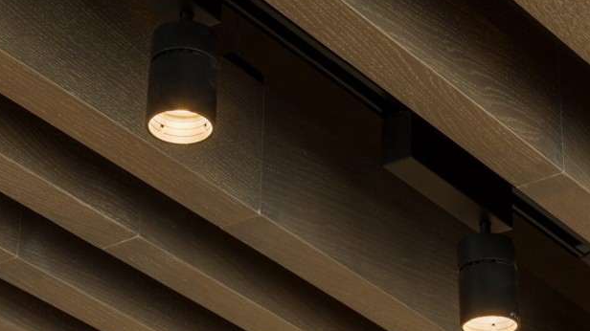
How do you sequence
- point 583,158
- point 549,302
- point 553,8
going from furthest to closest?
1. point 549,302
2. point 583,158
3. point 553,8

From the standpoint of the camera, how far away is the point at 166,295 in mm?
3452

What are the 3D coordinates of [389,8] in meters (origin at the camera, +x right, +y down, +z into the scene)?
(0.16, -0.26, 2.53)

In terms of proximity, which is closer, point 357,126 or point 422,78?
point 422,78

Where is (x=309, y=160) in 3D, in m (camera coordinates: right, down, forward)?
(0.03, -0.01, 3.11)

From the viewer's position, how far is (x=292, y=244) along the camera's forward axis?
303cm

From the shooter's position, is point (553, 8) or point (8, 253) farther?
point (8, 253)

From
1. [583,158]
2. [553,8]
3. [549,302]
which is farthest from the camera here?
[549,302]

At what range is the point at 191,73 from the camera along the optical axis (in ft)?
8.19

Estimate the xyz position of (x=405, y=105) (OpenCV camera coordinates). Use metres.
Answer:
(0.20, -0.11, 2.75)

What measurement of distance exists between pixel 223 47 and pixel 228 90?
0.14 metres

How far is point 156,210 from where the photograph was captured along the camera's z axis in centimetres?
313

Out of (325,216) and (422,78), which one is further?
(325,216)

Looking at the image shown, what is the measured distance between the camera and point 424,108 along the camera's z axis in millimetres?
2673

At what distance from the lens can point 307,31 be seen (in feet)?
8.28

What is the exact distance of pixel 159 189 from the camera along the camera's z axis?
2923 millimetres

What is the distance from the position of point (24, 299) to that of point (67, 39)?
3.28ft

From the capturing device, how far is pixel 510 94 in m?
2.74

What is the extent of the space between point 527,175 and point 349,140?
1.96ft

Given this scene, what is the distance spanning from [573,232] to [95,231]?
1116mm

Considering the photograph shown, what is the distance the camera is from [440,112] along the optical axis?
2677mm

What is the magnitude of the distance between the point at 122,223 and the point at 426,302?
693 mm

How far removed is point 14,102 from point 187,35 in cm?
53
